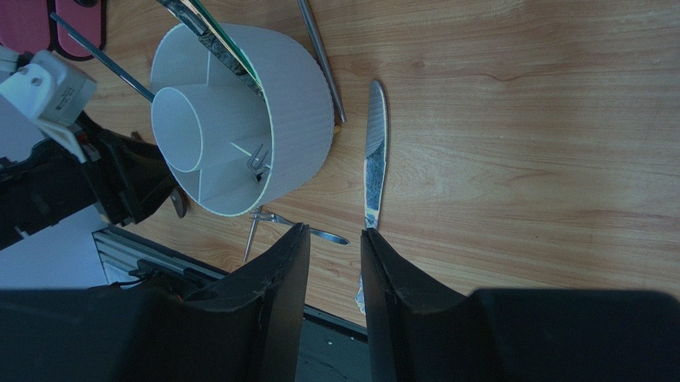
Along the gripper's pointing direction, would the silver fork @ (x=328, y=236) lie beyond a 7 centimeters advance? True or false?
true

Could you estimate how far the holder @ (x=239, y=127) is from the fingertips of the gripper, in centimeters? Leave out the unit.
14.5

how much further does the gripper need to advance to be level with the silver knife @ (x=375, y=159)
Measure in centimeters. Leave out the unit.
12.6

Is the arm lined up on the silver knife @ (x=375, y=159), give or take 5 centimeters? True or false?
false

